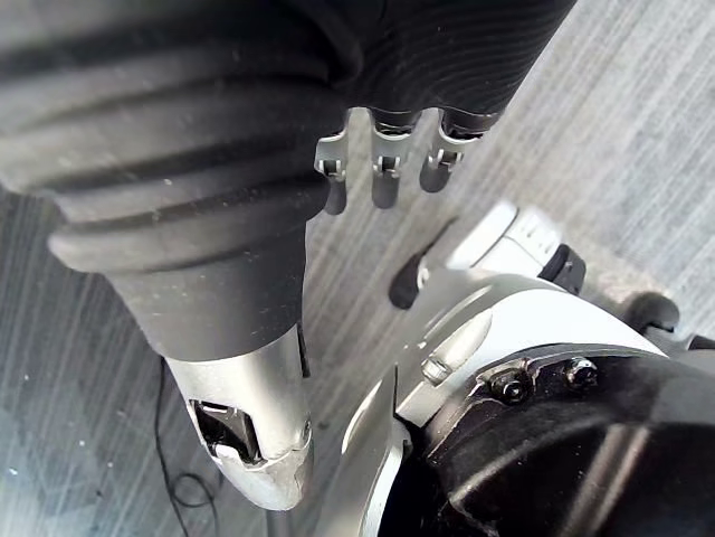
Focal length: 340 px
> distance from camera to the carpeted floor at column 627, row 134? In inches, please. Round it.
~20in
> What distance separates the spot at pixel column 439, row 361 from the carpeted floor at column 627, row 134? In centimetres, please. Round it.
~59cm
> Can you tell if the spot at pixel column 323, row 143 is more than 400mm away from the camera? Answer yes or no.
No
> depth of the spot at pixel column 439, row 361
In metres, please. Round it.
~0.12m
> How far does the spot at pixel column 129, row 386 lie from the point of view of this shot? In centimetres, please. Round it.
~80cm
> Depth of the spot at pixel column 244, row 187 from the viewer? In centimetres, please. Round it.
~5cm
